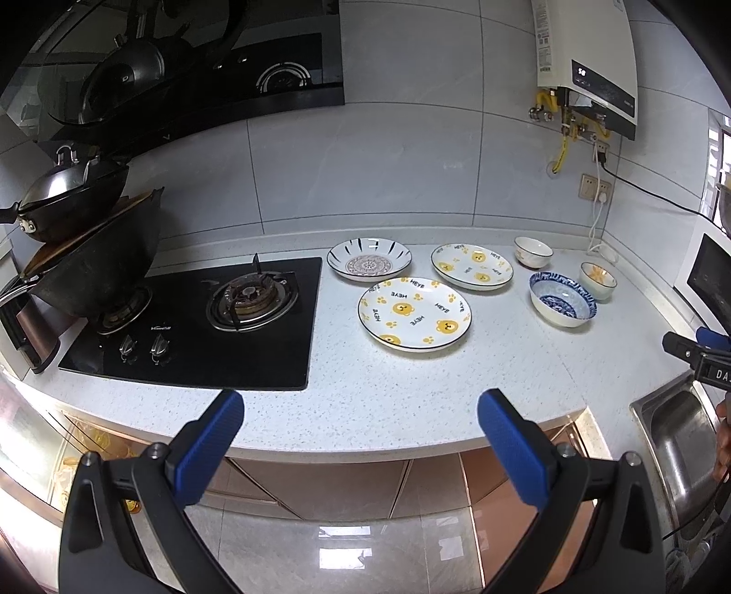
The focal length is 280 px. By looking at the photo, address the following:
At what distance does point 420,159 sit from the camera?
2.169ft

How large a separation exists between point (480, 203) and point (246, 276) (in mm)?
681

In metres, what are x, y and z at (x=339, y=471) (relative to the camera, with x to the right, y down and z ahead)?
(-0.035, 0.251, 0.377)

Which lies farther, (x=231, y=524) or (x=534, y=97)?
(x=231, y=524)

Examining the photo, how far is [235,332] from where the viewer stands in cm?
50.6

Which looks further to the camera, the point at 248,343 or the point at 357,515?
the point at 357,515

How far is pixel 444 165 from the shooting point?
674mm

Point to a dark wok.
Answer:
(103, 269)

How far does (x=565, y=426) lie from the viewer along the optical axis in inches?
14.34

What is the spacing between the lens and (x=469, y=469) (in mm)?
414

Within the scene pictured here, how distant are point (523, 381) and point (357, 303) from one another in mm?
377

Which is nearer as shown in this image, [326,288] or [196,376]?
[196,376]

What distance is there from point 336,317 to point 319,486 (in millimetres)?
338

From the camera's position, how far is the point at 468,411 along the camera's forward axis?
0.394 metres

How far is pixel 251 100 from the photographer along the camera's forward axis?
18.72 inches

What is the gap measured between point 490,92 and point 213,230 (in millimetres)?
891

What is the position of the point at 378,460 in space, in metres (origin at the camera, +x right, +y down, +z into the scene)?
(0.023, 0.218, 0.361)

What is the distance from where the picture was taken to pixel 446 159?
66.1cm
